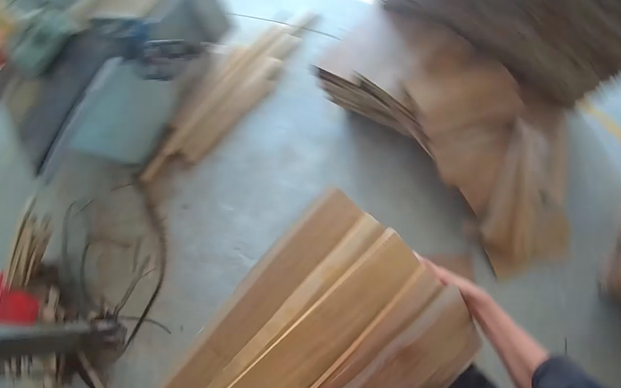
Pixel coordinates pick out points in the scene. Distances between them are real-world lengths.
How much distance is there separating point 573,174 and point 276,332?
1391mm

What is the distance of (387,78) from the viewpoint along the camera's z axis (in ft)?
3.607

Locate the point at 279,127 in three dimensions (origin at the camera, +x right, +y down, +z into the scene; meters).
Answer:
(-0.162, -0.344, 1.590)

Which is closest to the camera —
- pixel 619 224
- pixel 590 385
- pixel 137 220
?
pixel 590 385

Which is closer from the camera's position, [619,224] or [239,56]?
[619,224]

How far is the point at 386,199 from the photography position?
4.864 feet

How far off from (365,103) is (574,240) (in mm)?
1149

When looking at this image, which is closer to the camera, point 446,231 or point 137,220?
point 446,231

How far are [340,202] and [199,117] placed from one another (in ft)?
4.521

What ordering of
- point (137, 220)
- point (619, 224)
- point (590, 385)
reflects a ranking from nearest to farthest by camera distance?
1. point (590, 385)
2. point (619, 224)
3. point (137, 220)

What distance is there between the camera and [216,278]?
1.442 metres

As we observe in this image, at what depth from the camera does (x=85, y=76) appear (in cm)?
80.3

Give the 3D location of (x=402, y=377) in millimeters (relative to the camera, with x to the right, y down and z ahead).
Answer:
(145, 291, 422)

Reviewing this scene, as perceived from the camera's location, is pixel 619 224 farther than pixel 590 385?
Yes

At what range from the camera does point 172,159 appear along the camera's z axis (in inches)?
64.89

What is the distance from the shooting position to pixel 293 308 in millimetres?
451

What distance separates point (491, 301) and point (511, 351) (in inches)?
3.60

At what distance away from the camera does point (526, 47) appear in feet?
3.171

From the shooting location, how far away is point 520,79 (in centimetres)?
103.3

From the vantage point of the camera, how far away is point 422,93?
1.132 meters

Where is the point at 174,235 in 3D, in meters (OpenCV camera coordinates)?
(-0.721, 0.197, 1.531)

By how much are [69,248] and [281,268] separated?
195.1cm

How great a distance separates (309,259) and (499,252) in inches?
39.86
